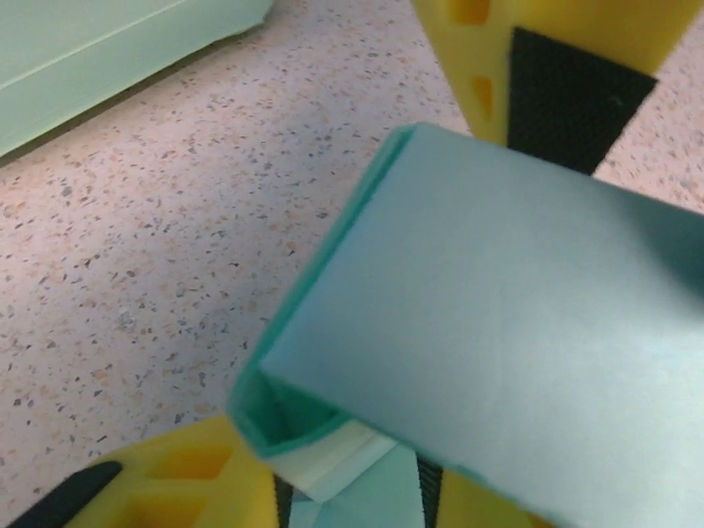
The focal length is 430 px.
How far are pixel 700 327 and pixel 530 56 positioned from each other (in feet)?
0.12

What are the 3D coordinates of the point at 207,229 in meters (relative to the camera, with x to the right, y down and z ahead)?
(-0.057, -0.013, 0.168)

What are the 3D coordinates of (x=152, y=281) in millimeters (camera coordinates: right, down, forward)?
(-74, 7, 159)

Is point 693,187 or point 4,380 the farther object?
point 693,187

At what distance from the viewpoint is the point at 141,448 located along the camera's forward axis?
0.07 meters

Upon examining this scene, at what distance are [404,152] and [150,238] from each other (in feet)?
0.47

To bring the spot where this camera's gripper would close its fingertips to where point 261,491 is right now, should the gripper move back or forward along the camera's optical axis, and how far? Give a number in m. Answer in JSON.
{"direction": "back", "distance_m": 0.035}

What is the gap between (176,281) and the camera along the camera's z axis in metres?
0.16

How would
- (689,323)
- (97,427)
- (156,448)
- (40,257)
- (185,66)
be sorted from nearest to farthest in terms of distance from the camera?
(689,323) < (156,448) < (97,427) < (40,257) < (185,66)

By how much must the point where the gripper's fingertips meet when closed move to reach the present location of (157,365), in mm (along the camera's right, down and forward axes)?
(-67, 0, 50)

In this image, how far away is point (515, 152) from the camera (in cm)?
5.3

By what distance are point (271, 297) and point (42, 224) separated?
0.10 m

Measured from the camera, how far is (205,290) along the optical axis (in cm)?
15.6

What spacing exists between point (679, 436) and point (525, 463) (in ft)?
0.04

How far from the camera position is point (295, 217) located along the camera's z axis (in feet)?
0.56

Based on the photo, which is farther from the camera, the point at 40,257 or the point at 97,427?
the point at 40,257

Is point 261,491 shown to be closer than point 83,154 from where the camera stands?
Yes

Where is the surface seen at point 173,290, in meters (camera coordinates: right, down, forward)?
(-0.065, 0.010, 0.156)

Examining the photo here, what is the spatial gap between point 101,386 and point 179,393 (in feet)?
0.09

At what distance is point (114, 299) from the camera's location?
156 mm

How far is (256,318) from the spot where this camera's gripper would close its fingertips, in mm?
69

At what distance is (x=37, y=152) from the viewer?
190 millimetres

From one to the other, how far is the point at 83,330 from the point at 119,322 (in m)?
0.01

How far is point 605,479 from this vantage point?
0.04 meters

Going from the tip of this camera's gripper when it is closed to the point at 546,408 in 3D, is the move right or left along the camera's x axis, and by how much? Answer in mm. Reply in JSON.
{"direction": "right", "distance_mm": 16}

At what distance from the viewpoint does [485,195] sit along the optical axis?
51 millimetres

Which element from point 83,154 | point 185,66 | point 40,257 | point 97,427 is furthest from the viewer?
point 185,66
